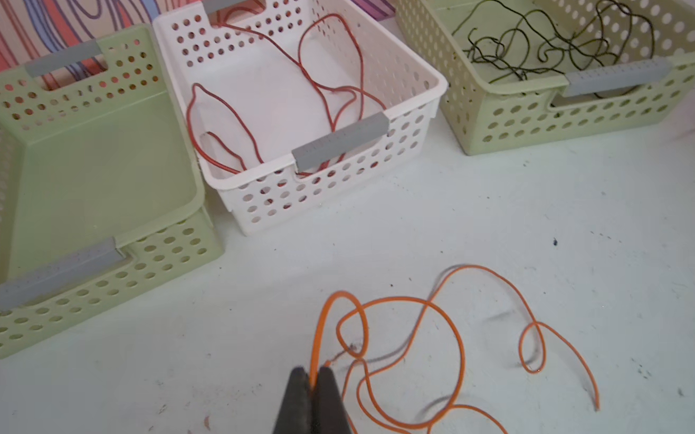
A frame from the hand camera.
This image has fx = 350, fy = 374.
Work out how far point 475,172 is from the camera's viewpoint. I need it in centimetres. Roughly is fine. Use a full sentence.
The range from the camera to point 475,172 is 35 centimetres.
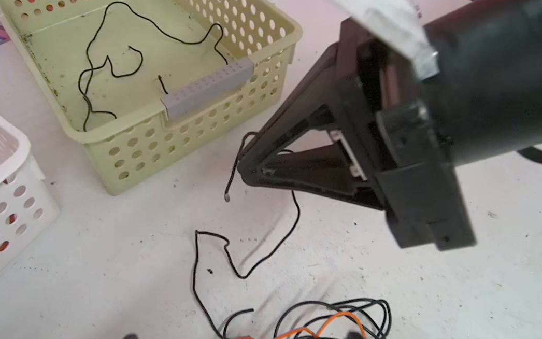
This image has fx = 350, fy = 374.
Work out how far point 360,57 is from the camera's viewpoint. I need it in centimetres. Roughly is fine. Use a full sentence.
The range from the camera to point 360,57 is 14 centimetres.
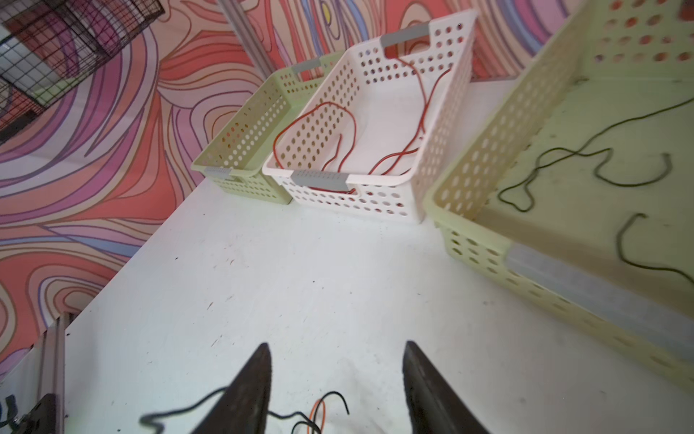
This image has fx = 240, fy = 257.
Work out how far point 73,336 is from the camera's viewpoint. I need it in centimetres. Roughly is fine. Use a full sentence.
The range from the camera to point 73,336 is 46 centimetres.
